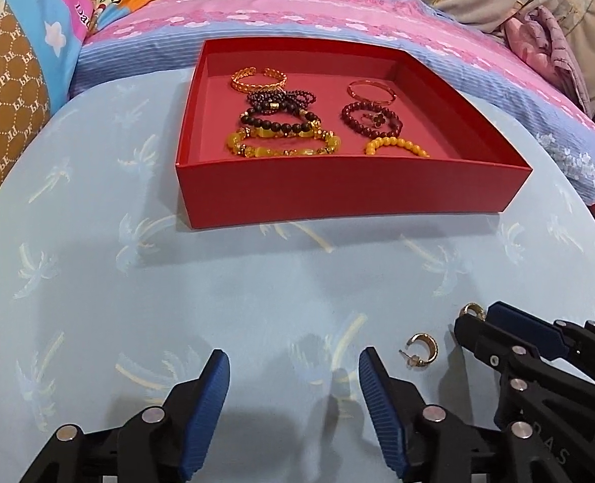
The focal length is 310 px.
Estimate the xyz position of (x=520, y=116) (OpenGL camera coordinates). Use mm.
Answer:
(409, 243, -433)

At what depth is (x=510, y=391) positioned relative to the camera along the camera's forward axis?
8.2 cm

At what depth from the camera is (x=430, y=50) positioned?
0.417 meters

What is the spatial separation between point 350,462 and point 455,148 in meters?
0.277

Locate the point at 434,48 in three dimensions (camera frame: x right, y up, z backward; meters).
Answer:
(0.240, 0.348, -0.435)

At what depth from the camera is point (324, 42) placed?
0.306 metres

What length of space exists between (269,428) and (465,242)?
17.3 cm

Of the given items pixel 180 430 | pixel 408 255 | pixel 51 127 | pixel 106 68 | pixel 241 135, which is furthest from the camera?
pixel 106 68

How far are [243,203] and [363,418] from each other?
0.126 m

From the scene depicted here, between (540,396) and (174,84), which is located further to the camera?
(174,84)

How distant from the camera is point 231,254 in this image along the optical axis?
17.1 centimetres

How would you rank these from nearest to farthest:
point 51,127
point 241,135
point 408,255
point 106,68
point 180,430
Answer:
1. point 180,430
2. point 408,255
3. point 241,135
4. point 51,127
5. point 106,68

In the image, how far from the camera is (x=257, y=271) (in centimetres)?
16.6

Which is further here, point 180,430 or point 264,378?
point 264,378

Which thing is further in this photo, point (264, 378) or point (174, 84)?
point (174, 84)

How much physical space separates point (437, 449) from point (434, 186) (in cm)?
16.0

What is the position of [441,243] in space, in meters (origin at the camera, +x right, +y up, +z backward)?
(0.096, 0.001, -0.192)

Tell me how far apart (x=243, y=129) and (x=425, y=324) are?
19.0cm

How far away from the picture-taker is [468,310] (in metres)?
0.163

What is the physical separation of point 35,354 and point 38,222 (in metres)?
0.105

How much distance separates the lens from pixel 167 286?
0.508 ft

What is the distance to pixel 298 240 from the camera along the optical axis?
0.180m

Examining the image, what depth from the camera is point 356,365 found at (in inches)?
5.50
